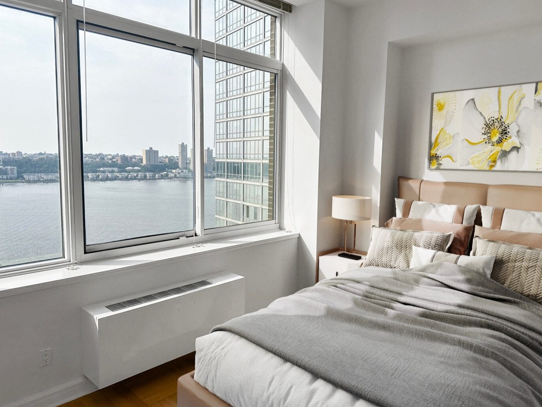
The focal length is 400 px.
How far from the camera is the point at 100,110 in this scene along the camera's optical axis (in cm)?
261

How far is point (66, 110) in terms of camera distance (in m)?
2.42

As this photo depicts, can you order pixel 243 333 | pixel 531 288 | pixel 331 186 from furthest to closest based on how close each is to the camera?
pixel 331 186
pixel 531 288
pixel 243 333

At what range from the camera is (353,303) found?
2.17 meters

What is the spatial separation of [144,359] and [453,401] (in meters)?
1.81

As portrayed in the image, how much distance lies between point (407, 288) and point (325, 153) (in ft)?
5.22

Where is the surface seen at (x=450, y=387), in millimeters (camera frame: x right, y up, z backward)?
(629, -645, -1418)

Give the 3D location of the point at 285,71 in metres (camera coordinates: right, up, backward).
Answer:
(0.13, 1.25, -3.78)

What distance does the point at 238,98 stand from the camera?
11.5ft

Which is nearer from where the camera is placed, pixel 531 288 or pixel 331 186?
pixel 531 288

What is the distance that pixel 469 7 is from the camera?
296cm

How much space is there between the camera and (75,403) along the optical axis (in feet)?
7.72

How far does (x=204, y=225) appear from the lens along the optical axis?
10.7 feet

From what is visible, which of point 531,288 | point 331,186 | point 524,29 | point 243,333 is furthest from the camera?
point 331,186

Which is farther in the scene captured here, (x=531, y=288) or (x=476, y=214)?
(x=476, y=214)

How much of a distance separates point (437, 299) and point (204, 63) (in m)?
2.38

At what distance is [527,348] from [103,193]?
99.3 inches

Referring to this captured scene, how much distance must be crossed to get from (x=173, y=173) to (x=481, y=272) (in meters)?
2.19

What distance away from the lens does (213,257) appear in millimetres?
3087

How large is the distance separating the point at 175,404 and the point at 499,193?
2665mm

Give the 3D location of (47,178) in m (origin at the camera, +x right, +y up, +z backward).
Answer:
(-1.36, 0.15, -2.41)

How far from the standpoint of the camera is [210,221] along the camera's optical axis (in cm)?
334

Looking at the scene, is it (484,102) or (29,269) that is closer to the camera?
(29,269)
